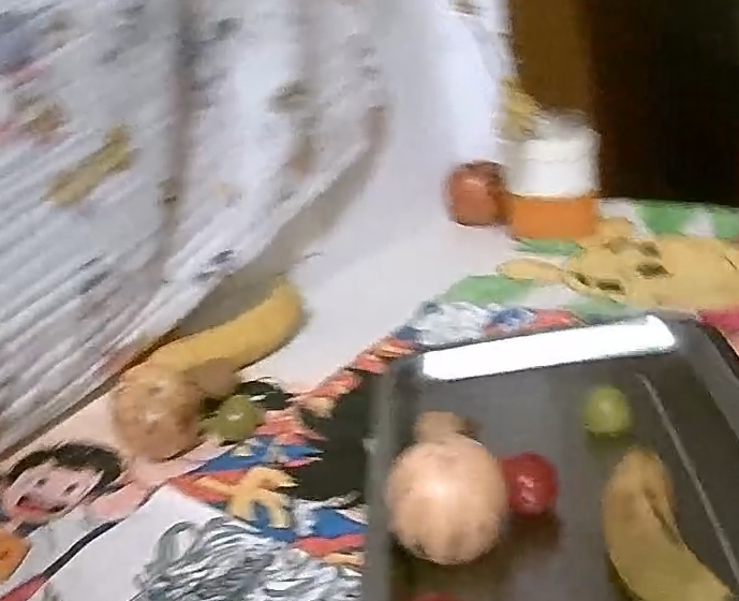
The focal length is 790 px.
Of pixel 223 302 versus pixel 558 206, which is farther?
pixel 558 206

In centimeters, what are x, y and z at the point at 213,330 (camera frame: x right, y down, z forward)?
(-10.4, 1.8, 53.7)

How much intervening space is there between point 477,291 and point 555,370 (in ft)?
0.493

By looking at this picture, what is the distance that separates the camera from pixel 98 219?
0.479 meters

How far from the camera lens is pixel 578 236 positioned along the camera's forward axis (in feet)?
2.216

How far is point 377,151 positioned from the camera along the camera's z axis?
71.9 cm

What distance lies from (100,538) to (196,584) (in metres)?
0.068

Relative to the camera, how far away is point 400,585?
0.312m

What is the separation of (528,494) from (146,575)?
0.177m

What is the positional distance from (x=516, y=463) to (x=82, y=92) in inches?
13.04

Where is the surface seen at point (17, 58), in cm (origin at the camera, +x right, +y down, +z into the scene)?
(-19.9, -14.9, 42.2)

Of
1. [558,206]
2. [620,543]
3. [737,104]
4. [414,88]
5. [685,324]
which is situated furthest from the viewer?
[737,104]

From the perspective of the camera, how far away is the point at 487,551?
1.084ft

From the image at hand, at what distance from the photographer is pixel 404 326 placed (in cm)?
57.0

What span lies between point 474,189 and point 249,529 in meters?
0.452

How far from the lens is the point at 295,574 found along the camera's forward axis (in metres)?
0.336

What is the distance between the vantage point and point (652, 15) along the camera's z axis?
81.6 cm

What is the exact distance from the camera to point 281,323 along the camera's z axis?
1.839 ft

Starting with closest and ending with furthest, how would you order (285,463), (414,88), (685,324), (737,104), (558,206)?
(285,463)
(685,324)
(558,206)
(414,88)
(737,104)

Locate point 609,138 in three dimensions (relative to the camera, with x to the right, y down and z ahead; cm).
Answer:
(23.2, -16.5, 75.7)

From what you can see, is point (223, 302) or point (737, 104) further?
point (737, 104)

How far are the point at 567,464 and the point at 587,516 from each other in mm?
43

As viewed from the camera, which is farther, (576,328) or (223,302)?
(223,302)
